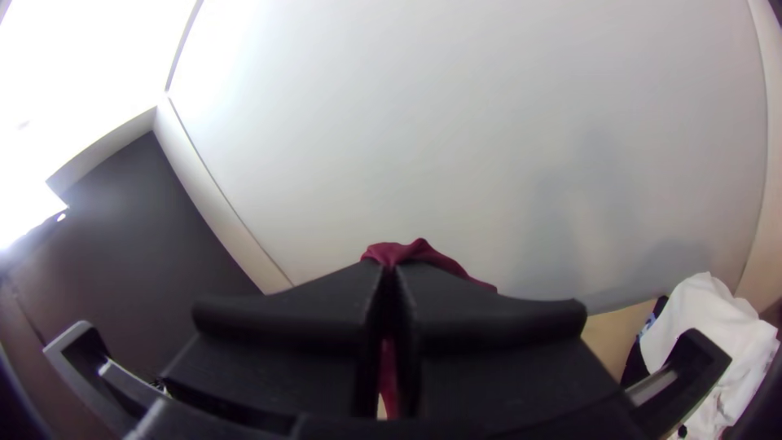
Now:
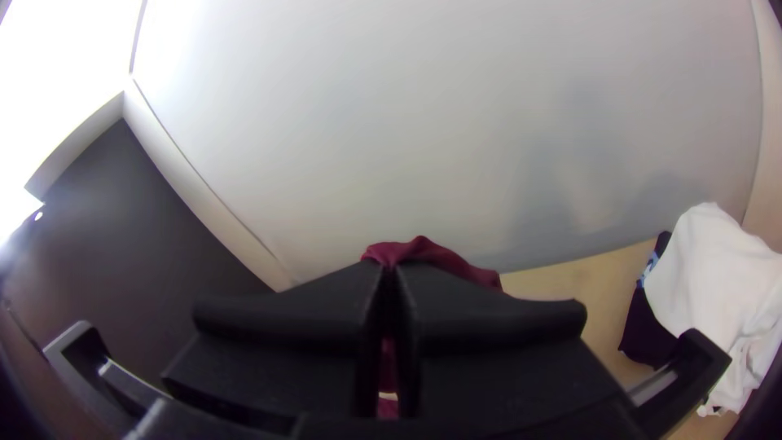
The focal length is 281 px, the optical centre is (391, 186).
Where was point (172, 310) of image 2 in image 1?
[178, 320]
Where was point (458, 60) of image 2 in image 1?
[500, 137]
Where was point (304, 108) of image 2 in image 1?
[347, 158]
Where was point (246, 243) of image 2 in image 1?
[262, 267]
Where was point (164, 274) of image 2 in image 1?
[174, 284]
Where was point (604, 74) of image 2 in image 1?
[626, 157]
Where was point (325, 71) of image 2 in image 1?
[373, 128]
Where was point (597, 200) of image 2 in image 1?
[606, 263]
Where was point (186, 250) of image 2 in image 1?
[200, 264]
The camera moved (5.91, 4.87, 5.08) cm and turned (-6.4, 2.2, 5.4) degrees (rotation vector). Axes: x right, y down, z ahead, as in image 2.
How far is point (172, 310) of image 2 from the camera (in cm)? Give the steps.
In image 1: (178, 320)
Lens distortion: too large to triangulate
Estimated depth ≈ 117.5 cm
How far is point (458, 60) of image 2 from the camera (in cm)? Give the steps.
In image 1: (500, 137)
Lens distortion: too large to triangulate
Estimated depth ≈ 43.2 cm
